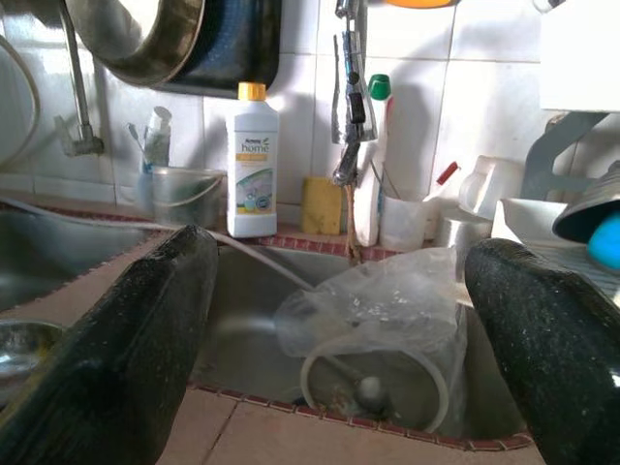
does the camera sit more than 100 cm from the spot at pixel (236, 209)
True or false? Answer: false
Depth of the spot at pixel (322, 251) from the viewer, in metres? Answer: About 0.583 m from the camera.
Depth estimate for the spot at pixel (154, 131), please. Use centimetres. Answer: The depth is 59.1 cm.
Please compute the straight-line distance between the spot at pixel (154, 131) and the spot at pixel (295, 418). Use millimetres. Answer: Around 484 mm.
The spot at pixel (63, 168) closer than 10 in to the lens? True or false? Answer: false
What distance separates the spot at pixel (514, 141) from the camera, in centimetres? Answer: Its depth is about 55.4 cm.
